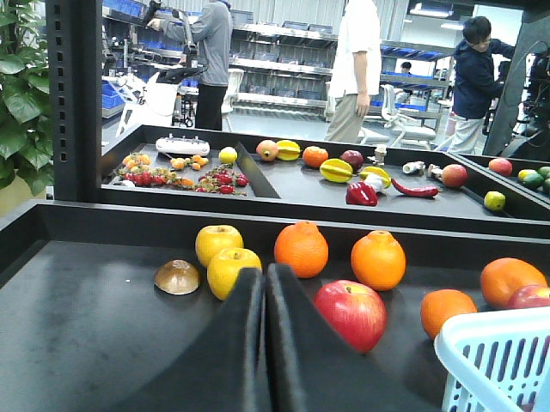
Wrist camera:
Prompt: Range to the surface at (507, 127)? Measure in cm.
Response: 293.8 centimetres or so.

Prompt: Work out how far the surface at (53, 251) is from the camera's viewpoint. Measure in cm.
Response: Its depth is about 76.2 centimetres.

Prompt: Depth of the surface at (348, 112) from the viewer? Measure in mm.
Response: Looks like 2931 millimetres.

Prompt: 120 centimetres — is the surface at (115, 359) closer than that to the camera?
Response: yes

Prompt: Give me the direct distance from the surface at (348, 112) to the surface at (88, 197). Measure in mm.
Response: The distance is about 2338 millimetres.

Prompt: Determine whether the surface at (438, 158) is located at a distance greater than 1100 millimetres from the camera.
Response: yes

